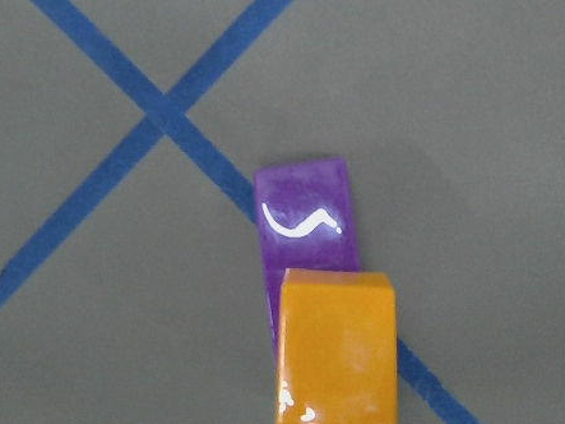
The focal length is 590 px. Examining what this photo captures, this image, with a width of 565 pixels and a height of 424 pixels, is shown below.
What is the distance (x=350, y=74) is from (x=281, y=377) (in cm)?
10.8

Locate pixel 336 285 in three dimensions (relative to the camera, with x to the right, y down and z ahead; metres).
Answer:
(0.015, 0.020, 0.162)

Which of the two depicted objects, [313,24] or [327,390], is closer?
[327,390]

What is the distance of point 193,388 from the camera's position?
0.750 ft

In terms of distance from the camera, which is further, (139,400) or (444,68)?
(139,400)

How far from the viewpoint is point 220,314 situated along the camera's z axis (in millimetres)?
224

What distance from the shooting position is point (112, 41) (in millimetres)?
212

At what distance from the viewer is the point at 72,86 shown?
0.21 m

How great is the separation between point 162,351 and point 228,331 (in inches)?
1.09

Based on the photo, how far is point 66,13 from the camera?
0.695 feet

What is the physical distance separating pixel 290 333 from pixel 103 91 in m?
0.12

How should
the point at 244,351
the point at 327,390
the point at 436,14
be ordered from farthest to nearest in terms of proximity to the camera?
1. the point at 244,351
2. the point at 436,14
3. the point at 327,390

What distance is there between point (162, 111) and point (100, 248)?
0.06m

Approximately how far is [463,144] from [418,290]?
5.4 cm

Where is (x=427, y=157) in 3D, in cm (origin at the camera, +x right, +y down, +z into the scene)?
(5.1, -1.9, 21.0)

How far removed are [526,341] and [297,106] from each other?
0.12m

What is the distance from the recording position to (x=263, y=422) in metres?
0.23

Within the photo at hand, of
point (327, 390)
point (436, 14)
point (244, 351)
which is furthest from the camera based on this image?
point (244, 351)

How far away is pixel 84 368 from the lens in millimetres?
231

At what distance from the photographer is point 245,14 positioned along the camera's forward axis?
207 millimetres

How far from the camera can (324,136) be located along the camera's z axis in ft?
0.69

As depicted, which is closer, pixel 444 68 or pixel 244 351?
pixel 444 68

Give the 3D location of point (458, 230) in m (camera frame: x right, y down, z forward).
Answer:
(0.063, 0.007, 0.212)
